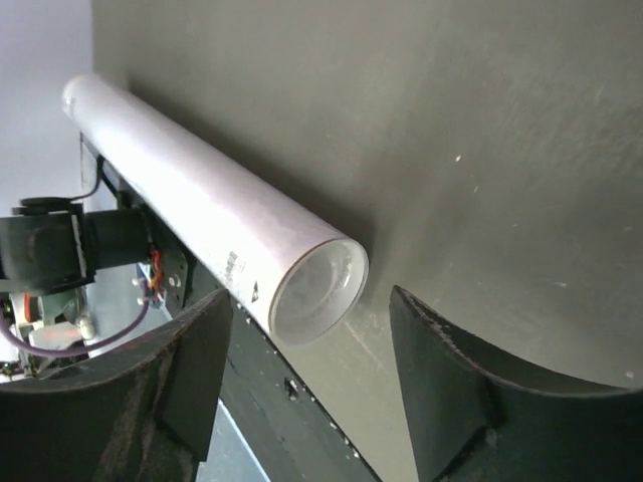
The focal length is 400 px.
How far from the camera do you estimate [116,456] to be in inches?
2.53

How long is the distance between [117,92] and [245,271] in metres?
0.27

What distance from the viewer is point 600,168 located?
0.430 feet

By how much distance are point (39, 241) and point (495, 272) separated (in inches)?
14.29

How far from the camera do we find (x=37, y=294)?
346 millimetres

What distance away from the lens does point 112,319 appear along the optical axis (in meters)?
0.68

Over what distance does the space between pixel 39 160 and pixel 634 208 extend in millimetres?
742

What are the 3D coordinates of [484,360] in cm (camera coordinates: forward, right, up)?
(8.3, 3.5, -2.5)

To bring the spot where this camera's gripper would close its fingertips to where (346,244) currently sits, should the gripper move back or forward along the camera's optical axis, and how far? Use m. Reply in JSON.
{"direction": "forward", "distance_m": 0.043}

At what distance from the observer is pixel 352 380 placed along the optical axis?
9.64 inches

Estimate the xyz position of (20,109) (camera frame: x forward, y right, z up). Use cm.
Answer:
(56.0, -43.3, 19.4)

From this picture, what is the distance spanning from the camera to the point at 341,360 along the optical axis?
250 mm

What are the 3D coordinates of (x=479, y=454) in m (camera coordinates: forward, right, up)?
(0.071, 0.029, -0.038)

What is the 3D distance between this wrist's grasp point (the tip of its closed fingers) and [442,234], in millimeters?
72

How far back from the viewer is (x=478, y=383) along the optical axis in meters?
0.07

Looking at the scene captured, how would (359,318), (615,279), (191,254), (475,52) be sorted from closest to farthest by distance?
(615,279) < (475,52) < (359,318) < (191,254)

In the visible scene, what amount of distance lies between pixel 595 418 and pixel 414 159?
15.2 cm

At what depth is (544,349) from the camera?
155 millimetres

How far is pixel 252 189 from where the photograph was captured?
22.1 centimetres

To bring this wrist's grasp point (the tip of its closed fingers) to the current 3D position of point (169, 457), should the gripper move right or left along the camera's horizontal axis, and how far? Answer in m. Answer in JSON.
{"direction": "left", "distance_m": 0.030}

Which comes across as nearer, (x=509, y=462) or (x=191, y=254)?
(x=509, y=462)

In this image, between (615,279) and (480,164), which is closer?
(615,279)

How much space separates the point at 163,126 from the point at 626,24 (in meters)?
0.27

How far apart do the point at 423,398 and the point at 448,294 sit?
8.6cm

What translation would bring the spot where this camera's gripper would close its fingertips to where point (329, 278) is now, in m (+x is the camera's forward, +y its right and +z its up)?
(0.061, 0.008, 0.002)

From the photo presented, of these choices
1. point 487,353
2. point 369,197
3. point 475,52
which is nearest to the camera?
point 487,353

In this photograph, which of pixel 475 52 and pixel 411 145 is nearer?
pixel 475 52
